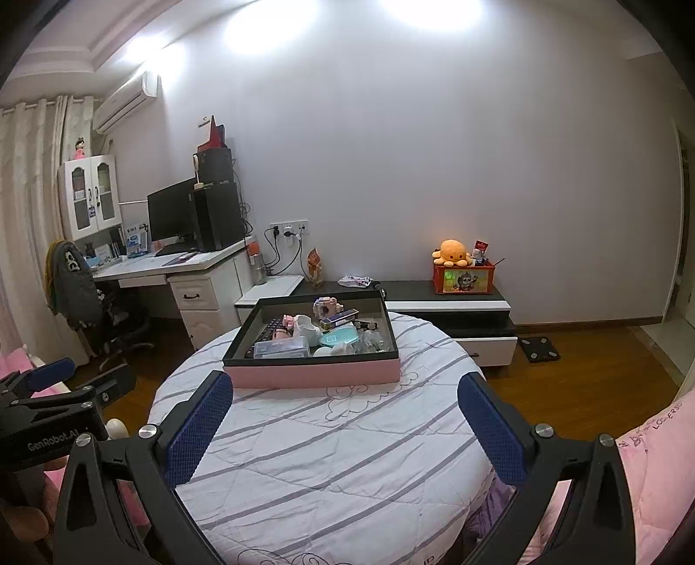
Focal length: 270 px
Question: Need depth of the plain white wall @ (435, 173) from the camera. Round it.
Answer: The plain white wall @ (435, 173) sits about 5 feet away.

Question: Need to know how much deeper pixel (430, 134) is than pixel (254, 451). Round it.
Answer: Around 3 feet, I think.

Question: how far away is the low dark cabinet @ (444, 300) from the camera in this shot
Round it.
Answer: 4 feet.

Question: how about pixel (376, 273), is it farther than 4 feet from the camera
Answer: yep

